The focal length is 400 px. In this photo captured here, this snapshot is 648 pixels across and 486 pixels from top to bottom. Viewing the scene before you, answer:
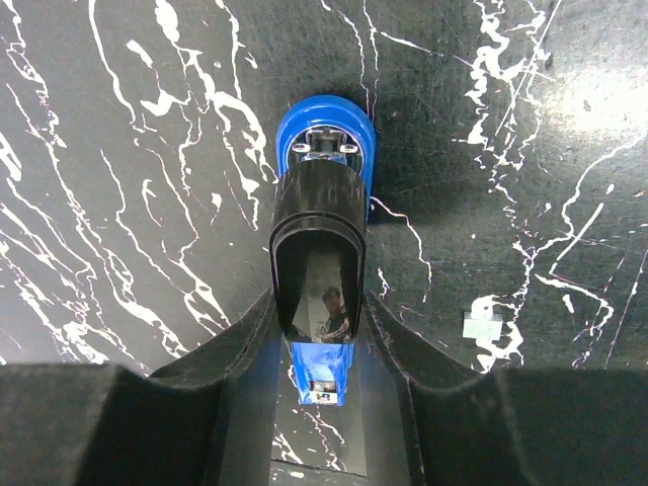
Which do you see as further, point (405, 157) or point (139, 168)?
point (139, 168)

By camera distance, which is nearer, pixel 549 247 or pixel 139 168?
pixel 549 247

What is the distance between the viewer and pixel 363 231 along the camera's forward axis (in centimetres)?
12.2

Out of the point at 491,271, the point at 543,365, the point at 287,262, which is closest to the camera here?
the point at 287,262

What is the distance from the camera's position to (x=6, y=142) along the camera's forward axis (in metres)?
0.20

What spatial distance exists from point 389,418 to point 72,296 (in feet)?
0.90

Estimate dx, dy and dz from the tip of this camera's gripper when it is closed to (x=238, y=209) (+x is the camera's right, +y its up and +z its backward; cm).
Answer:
(-4.0, 3.8, -4.2)

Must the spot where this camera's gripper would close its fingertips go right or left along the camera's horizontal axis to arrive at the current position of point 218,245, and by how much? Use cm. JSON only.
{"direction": "left", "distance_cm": 5.4}

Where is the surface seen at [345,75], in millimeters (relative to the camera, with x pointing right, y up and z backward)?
(8, 62, -142)

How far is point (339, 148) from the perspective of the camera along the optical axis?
0.14 meters

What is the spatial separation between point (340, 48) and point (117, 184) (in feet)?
0.44

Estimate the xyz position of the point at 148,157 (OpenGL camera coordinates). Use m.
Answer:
(-0.083, 0.042, -0.187)

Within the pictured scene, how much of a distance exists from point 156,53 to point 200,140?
0.121 ft

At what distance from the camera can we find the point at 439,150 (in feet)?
0.49

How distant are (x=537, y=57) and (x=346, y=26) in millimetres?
62

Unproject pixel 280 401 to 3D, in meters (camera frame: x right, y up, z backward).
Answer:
(-0.032, -0.112, -0.287)

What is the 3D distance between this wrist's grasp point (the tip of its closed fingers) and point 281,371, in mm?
133

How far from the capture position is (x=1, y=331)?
1.105 ft

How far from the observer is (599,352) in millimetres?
187

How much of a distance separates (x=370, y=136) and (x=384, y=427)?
0.09 m

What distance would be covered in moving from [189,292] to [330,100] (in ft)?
0.51

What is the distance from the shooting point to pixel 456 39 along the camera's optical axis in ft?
0.42

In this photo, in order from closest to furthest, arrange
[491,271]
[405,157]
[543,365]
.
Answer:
1. [405,157]
2. [491,271]
3. [543,365]

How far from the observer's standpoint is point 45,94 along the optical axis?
0.18m

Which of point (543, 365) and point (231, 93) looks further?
point (543, 365)

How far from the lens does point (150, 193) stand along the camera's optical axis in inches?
7.88

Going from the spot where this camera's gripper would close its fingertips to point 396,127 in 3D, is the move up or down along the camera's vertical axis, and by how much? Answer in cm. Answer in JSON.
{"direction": "up", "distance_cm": 6.5}
